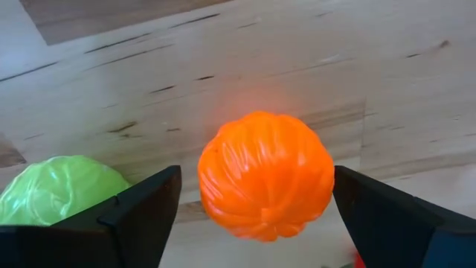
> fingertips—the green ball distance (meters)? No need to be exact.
0.07 m
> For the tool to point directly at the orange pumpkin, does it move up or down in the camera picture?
Up
